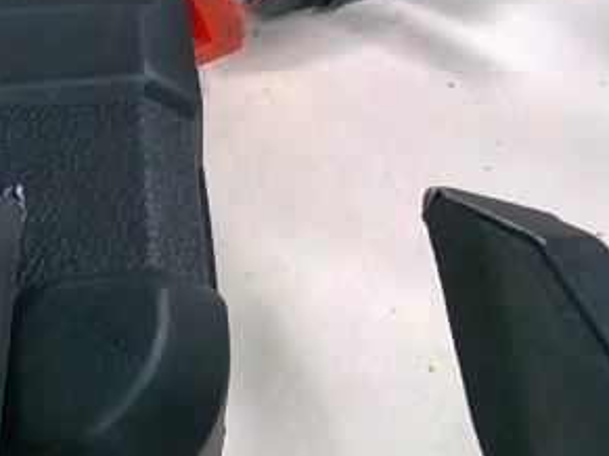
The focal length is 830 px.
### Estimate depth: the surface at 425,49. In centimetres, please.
20.7 cm

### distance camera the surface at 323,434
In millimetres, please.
148 mm

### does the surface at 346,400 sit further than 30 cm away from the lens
Nope

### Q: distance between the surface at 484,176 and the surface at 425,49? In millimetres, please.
38 mm

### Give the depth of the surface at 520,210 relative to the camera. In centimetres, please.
9.5 cm

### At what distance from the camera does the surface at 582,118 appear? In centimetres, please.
20.6 cm

